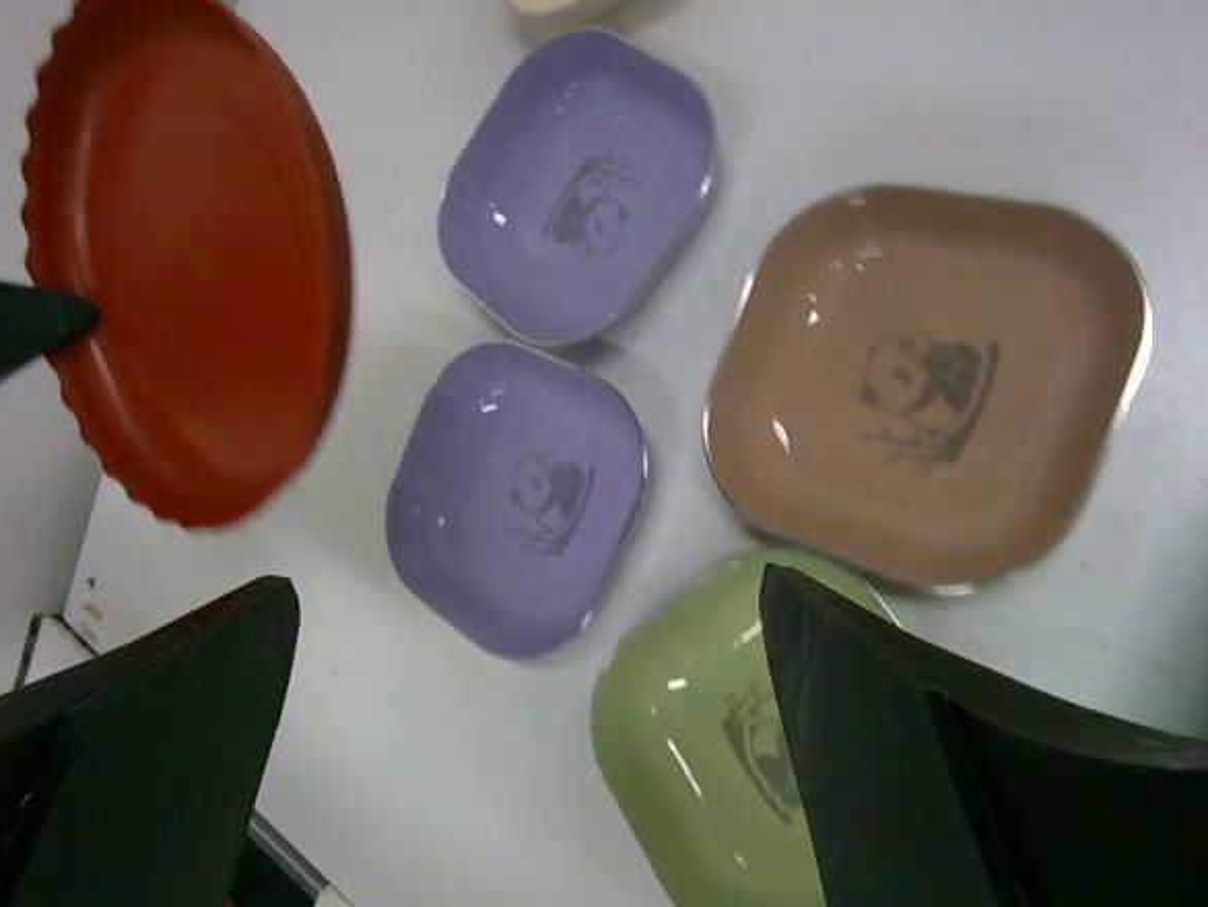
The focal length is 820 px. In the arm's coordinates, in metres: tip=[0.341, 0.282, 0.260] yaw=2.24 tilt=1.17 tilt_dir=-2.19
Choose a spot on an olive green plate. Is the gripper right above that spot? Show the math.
Olive green plate: at (687, 724)
Where the gripper would land: (852, 621)
Gap right in the picture ≈ -0.078 m
Gap up in the picture ≈ -0.043 m
Picture right, in the arm's axes = (cos(yaw), sin(yaw)) = (cos(2.24), sin(2.24)) = (-0.620, 0.784)
Picture up, in the arm's axes = (-sin(yaw), cos(yaw)) = (-0.784, -0.620)
Move = gap right × picture right + gap up × picture up = -0.078 × (-0.620, 0.784) + (-0.043) × (-0.784, -0.620) = (0.082, -0.034) m
Goal = tip + move = (0.341, 0.282) + (0.082, -0.034) = (0.423, 0.248) m
Length of the move = √(0.082² + (-0.034)²) = 0.089 m
Lined up (within 0.02 m)? 0.089 ≥ 0.02, so no
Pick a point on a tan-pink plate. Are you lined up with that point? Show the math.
Tan-pink plate: at (934, 359)
Where the gripper would land: (852, 621)
Gap right in the picture ≈ 0.044 m
Gap up in the picture ≈ 0.102 m
Picture right, in the arm's axes = (cos(yaw), sin(yaw)) = (cos(2.24), sin(2.24)) = (-0.620, 0.784)
Picture up, in the arm's axes = (-sin(yaw), cos(yaw)) = (-0.784, -0.620)
Move = gap right × picture right + gap up × picture up = 0.044 × (-0.620, 0.784) + 0.102 × (-0.784, -0.620) = (-0.107, -0.029) m
Goal = tip + move = (0.341, 0.282) + (-0.107, -0.029) = (0.234, 0.253) m
Length of the move = √((-0.107)² + (-0.029)²) = 0.111 m
Lined up (within 0.02 m)? 0.111 ≥ 0.02, so no
